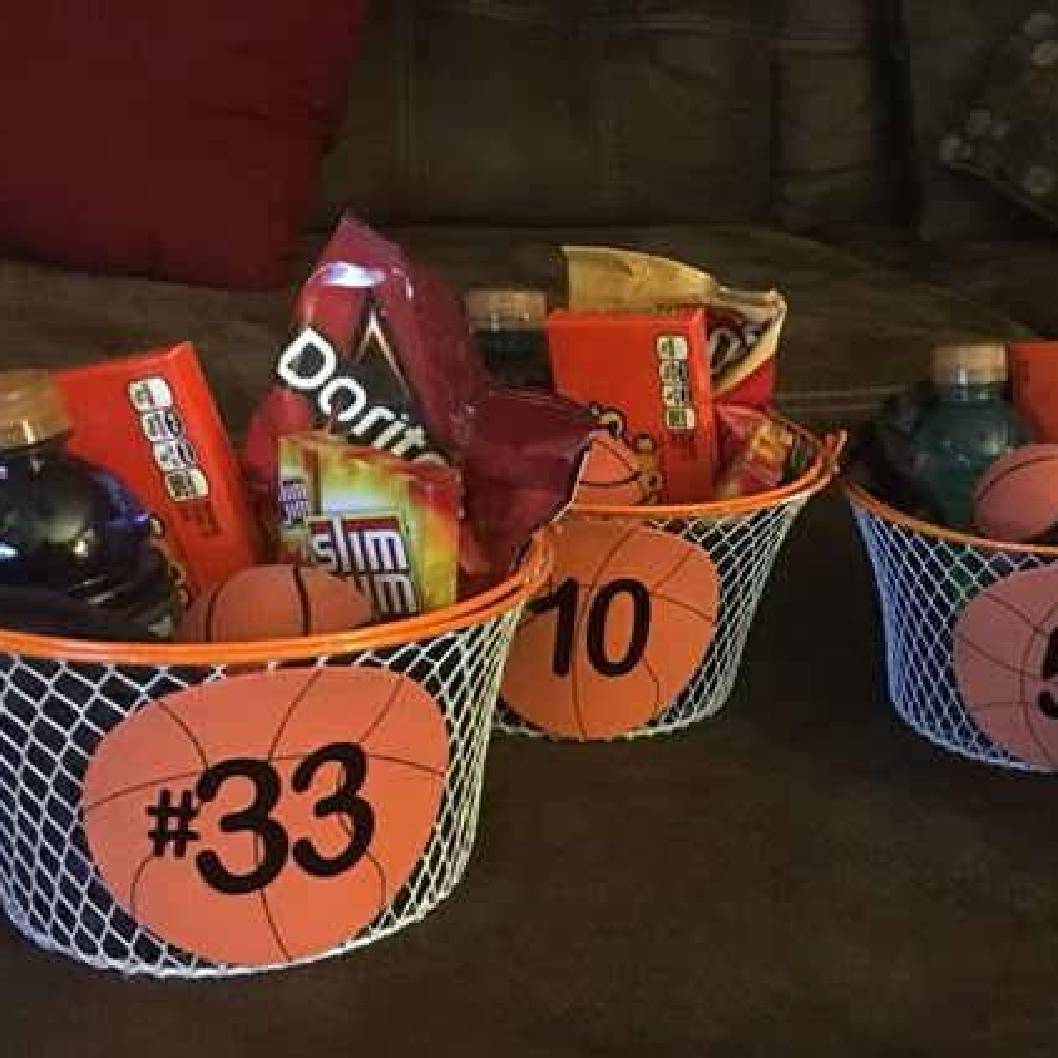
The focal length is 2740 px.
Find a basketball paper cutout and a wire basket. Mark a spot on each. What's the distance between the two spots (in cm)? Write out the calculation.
Basketball paper cutout: at (267, 808), depth ≈ 94.0 cm
Wire basket: at (1029, 645), depth ≈ 110.2 cm
Offset in the image plane ≈ 27.9 cm
Depth offset = 110.2 − 94.0 = 16.2 cm
Distance = √(offset in the image plane² + depth offset²) = √(27.9² + 16.2²) = 32.3 cm
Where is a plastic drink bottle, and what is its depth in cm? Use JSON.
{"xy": [43, 505], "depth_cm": 95.9}
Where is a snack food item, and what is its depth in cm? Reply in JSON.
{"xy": [417, 399], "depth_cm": 103.7}
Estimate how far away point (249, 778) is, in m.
0.934
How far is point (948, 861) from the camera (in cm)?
107.4
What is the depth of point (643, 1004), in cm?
97.7
